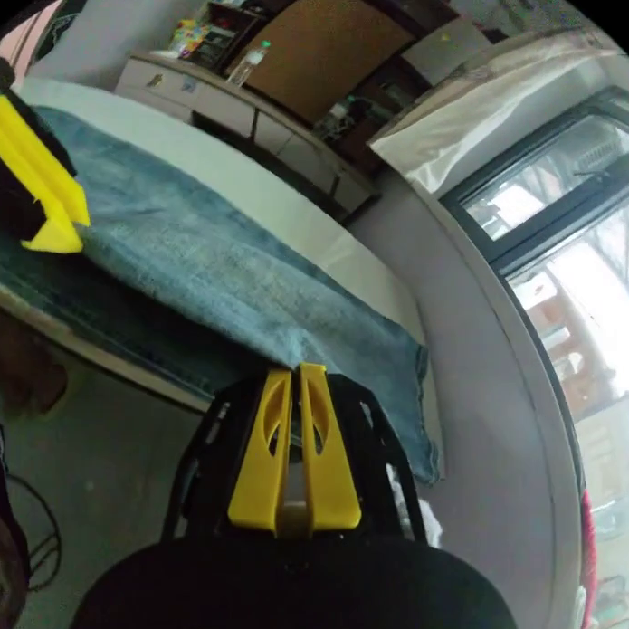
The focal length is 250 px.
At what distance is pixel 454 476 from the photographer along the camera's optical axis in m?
0.395

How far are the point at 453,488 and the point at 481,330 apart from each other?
34.4 centimetres

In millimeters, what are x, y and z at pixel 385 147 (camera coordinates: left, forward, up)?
(-298, 959, 709)

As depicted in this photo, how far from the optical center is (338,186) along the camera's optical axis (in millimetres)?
1268

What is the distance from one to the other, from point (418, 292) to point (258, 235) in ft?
1.816

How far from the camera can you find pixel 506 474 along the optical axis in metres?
0.323

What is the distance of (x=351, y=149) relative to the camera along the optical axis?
1.299 m

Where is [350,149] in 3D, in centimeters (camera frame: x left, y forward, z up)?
(-20.5, 130.0, 92.6)

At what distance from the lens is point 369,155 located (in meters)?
1.305

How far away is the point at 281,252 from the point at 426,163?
3.292 feet

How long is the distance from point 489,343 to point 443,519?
37.7 cm

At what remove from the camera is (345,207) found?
1.355 m

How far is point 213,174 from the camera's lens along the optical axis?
39.2 cm

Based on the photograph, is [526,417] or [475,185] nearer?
[526,417]

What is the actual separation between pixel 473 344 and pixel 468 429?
7.49 inches

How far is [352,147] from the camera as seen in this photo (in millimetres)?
1293

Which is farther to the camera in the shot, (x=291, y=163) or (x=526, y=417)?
(x=291, y=163)

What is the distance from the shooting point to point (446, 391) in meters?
0.516

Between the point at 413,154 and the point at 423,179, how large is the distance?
0.450ft

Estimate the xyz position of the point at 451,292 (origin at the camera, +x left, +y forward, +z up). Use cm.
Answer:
(-36.3, 63.8, 6.9)

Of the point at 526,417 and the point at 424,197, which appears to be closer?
the point at 526,417
